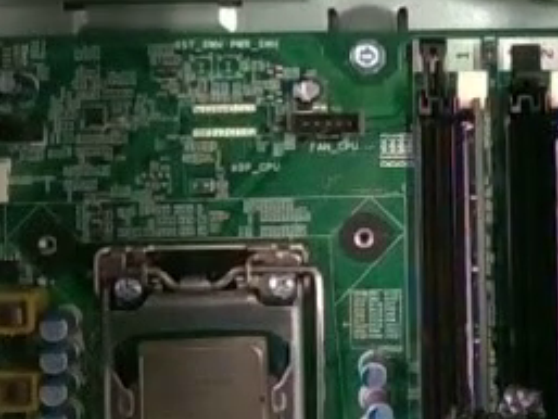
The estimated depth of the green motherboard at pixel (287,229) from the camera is 21.1 cm.
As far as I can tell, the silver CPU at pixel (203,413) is 21.1 cm from the camera.
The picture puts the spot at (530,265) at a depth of 19.4 cm.
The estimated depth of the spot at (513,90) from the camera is 18.8 cm.
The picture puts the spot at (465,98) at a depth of 18.5 cm.
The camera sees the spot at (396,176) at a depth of 20.6 cm.
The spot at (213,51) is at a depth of 20.9 cm.
